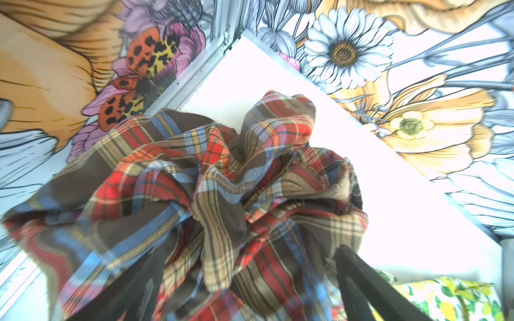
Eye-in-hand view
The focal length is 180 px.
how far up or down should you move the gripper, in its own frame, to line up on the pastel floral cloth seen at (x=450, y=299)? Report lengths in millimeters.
233 mm down
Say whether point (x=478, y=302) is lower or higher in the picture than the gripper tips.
lower
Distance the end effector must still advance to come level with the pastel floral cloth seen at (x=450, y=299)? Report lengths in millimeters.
about 95 mm
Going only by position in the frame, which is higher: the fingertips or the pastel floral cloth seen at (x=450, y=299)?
the fingertips
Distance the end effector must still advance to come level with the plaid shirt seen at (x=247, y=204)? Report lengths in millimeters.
about 44 mm
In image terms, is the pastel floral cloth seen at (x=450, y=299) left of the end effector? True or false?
false
